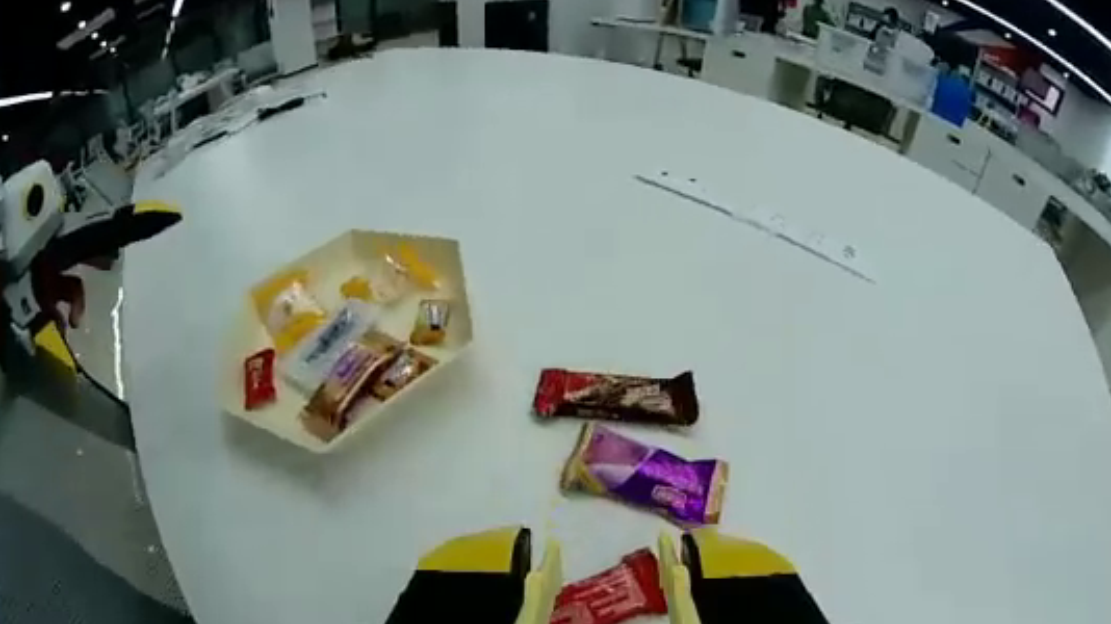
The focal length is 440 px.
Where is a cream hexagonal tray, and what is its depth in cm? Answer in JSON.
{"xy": [352, 254], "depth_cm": 33.6}
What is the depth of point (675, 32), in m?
1.977
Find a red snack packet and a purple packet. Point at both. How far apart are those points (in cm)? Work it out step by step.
Red snack packet: at (621, 593), depth ≈ 17.7 cm
Purple packet: at (614, 464), depth ≈ 22.4 cm
Difference across the image ≈ 5.1 cm
Depth difference = 22.4 − 17.7 = 4.7 cm
Total distance = √(difference across the image² + depth difference²) = √(5.1² + 4.7²) = 6.9 cm
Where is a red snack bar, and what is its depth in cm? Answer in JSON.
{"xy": [259, 369], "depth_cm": 23.5}
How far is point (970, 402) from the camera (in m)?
0.281
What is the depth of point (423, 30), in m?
4.373
